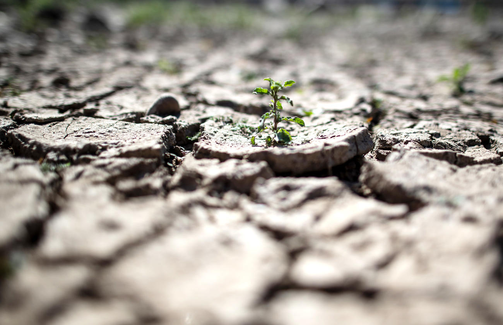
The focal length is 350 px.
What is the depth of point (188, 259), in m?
0.211
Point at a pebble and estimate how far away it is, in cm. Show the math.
Pixel: (165, 105)
Opposite edges: (147, 110), (178, 103)
Apparent size = sqrt((178 - 147)^2 + (110 - 103)^2) = 32 px
Real size ≈ 3.6 cm
Distance from the camera = focal length * real size / apparent size = 350 * 3.6 / 32 = 39.4 cm
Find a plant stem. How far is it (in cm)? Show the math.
Pixel: (276, 113)
Opposite edges: (275, 93), (275, 132)
Apparent size = 132 - 93 = 39 px
Real size ≈ 3.5 cm
Distance from the camera = focal length * real size / apparent size = 350 * 3.5 / 39 = 31.4 cm
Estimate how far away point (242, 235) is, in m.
0.232
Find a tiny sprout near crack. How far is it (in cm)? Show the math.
Pixel: (276, 114)
Opposite edges: (276, 81), (276, 143)
Apparent size = 143 - 81 = 62 px
Real size ≈ 5.6 cm
Distance from the camera = focal length * real size / apparent size = 350 * 5.6 / 62 = 31.6 cm
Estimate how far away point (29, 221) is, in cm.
21.4
